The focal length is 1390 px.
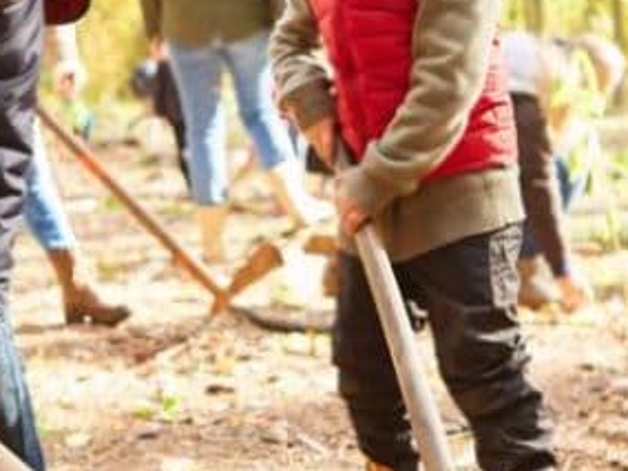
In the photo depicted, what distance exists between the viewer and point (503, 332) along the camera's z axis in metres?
2.72

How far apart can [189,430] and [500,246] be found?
1369mm

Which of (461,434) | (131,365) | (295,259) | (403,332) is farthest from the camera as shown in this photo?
(295,259)

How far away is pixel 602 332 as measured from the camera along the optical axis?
5120 mm

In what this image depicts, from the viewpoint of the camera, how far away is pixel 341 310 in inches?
116

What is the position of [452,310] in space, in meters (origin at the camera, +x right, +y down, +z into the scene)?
(0.27, 0.15, 2.75)

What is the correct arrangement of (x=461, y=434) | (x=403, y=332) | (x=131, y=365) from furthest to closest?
(x=131, y=365) → (x=461, y=434) → (x=403, y=332)

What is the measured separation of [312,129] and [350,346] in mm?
466

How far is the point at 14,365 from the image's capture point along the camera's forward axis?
251cm

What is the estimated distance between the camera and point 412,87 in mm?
2699

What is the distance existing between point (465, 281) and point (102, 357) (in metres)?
2.23

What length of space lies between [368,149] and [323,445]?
1.23 metres

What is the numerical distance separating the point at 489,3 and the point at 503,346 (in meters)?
0.65

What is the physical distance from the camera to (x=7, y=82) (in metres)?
2.28

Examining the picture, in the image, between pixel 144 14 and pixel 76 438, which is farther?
pixel 144 14

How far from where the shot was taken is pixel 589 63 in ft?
17.1

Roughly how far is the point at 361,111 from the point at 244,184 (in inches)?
311

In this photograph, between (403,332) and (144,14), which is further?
(144,14)

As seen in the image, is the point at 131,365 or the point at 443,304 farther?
the point at 131,365

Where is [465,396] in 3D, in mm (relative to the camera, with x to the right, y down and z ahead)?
(291, 312, 2745)

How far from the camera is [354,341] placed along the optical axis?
2916 mm

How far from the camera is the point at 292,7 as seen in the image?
311cm

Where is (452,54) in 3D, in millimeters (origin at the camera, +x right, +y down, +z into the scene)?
(257, -340, 2642)
